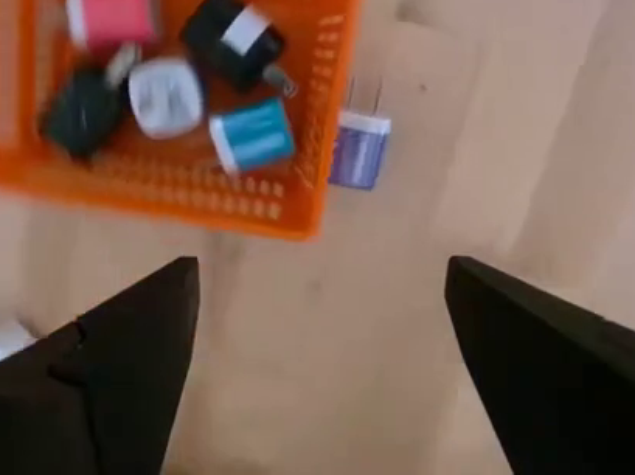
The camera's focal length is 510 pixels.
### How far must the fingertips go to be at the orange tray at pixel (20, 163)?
17.6 cm

